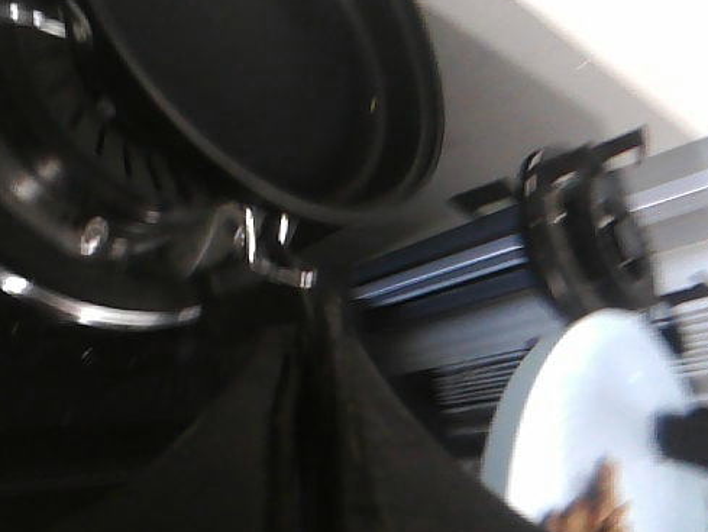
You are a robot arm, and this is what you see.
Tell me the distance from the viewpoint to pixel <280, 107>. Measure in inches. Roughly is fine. Roughly 10 in.
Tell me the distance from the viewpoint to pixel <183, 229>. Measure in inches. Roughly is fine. Roughly 10 in.
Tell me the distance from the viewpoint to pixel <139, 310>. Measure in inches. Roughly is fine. Roughly 10 in.
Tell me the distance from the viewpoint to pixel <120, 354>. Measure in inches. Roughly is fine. Roughly 10 in.
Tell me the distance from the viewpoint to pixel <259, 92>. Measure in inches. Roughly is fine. Roughly 10 in.
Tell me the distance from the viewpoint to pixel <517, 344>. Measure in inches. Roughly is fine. Roughly 17 in.
